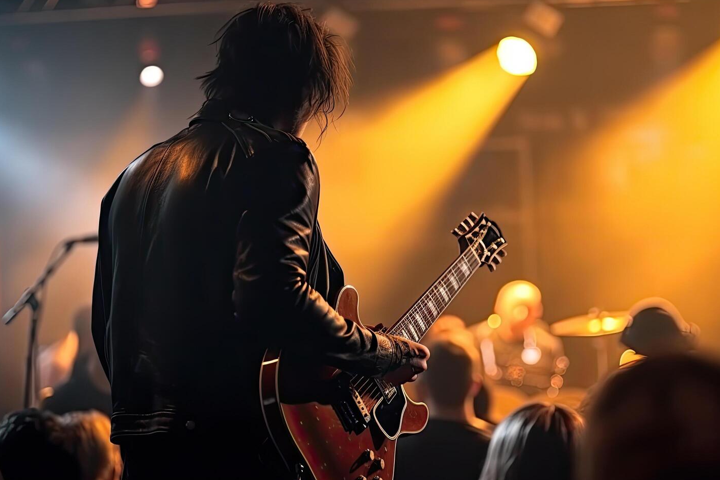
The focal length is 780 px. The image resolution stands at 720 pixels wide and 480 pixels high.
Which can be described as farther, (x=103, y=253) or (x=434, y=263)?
(x=434, y=263)

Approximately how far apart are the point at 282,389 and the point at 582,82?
17.0 ft

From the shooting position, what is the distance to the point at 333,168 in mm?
6140

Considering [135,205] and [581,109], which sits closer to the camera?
[135,205]

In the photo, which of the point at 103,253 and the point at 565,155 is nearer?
the point at 103,253

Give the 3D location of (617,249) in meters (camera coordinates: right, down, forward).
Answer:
(2.18, 0.08, 6.59)

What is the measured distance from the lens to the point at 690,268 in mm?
6600

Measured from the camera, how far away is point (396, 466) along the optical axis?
9.53ft

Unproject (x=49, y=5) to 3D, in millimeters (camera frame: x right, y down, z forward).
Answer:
(-2319, -1750, 5842)

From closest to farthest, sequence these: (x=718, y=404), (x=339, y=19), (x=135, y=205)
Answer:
(x=718, y=404) → (x=135, y=205) → (x=339, y=19)

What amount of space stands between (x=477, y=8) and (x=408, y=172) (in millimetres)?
1344

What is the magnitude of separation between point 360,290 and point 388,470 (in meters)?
4.19

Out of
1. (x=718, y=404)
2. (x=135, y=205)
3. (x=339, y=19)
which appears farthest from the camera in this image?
(x=339, y=19)

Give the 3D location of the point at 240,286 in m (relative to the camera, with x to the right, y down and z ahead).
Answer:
(-0.24, 0.09, 1.59)

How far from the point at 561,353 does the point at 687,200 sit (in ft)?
5.44

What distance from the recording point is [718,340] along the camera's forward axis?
6444mm

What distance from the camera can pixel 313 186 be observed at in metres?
1.73

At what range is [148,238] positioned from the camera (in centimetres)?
168

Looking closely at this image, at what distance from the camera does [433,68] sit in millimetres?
6027

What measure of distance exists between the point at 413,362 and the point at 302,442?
367mm

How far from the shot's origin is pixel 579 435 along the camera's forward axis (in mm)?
1857

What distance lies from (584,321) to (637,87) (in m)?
1.89

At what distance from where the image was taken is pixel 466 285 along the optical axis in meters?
6.60
